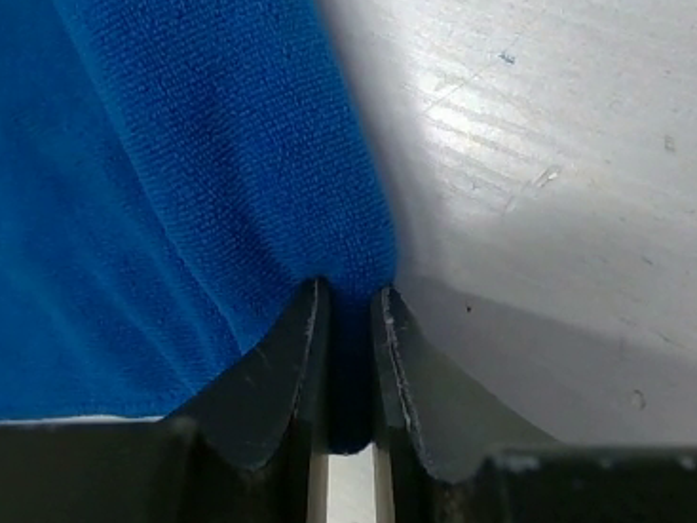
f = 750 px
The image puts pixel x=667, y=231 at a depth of 4.8in.
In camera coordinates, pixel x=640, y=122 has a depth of 4.7in.
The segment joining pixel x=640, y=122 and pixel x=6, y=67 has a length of 5.6in.
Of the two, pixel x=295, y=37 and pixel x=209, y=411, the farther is pixel x=295, y=37.
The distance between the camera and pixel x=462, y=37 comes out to 5.2in.
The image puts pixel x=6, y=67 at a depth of 6.9in.
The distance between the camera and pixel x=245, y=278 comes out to 5.9in.
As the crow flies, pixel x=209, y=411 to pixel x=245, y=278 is 2.6in.
